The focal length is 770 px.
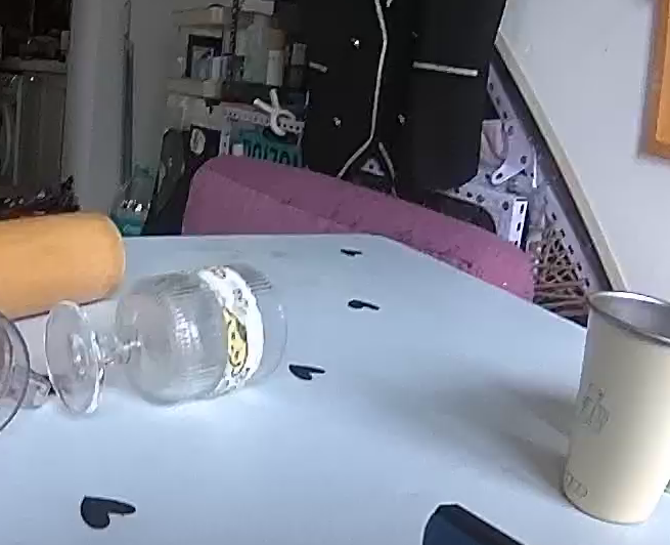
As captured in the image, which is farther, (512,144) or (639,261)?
(512,144)

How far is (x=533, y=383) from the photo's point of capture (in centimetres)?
54.5

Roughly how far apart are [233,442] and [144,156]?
2293 mm

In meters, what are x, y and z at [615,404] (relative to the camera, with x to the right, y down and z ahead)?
(0.139, 0.060, 0.353)

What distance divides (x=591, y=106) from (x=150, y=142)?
191.8cm

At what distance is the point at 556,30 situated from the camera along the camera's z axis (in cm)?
92.0

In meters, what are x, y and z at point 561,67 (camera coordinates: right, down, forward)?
(0.296, -0.260, 0.923)

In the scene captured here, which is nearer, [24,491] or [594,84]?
[24,491]

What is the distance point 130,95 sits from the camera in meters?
2.483

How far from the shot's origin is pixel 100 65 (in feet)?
8.141

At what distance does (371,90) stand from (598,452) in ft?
2.871

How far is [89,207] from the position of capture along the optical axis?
104.08 inches

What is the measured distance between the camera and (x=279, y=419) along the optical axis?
42.2cm

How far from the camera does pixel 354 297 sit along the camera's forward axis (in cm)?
68.3

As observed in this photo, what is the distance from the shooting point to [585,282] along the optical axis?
0.931 m

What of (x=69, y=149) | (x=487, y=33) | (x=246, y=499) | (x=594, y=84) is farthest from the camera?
(x=69, y=149)

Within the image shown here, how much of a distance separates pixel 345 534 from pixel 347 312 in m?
0.324

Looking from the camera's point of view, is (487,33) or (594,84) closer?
(594,84)

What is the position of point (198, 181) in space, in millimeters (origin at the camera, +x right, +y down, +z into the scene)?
(-248, -168, 1390)

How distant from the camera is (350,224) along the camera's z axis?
3.469ft

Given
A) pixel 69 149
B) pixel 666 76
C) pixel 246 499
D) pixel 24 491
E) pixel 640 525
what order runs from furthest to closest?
1. pixel 69 149
2. pixel 666 76
3. pixel 640 525
4. pixel 246 499
5. pixel 24 491

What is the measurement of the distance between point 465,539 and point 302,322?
47.3cm

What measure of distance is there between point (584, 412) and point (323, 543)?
152 millimetres
